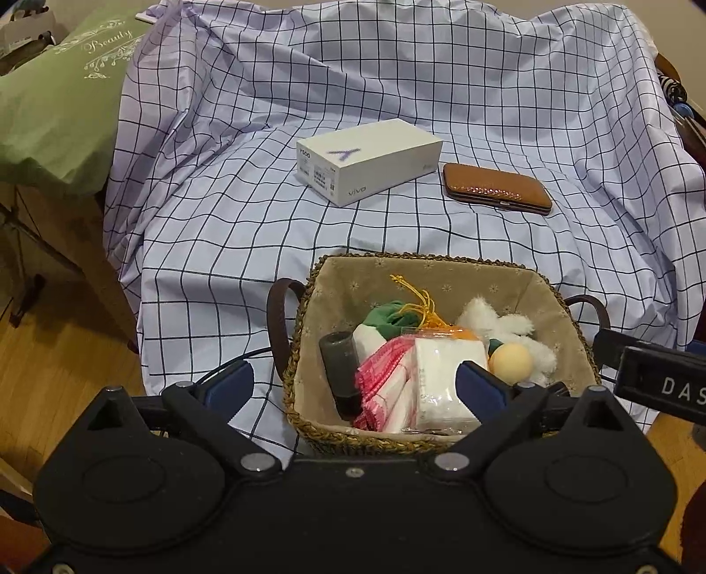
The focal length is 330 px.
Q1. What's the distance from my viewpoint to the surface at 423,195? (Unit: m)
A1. approx. 0.403 m

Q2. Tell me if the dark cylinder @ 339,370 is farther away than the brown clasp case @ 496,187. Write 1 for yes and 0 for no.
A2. 0

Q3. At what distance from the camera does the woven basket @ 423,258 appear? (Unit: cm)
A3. approx. 31.4 cm

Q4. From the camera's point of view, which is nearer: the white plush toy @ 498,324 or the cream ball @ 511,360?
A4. the cream ball

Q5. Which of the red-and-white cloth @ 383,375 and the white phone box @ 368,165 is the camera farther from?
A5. the white phone box

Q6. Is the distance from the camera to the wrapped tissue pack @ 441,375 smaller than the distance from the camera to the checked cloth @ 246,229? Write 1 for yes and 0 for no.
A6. 1

